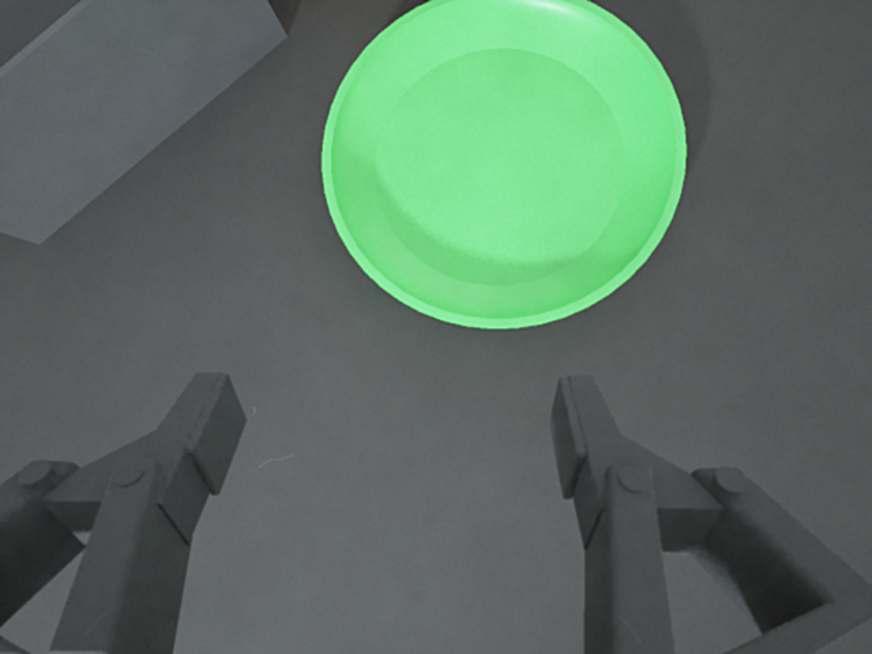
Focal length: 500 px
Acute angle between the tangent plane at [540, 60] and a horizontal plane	2°
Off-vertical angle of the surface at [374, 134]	61°
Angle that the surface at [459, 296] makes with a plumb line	55°
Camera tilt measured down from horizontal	82°
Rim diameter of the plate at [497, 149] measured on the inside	17 centimetres
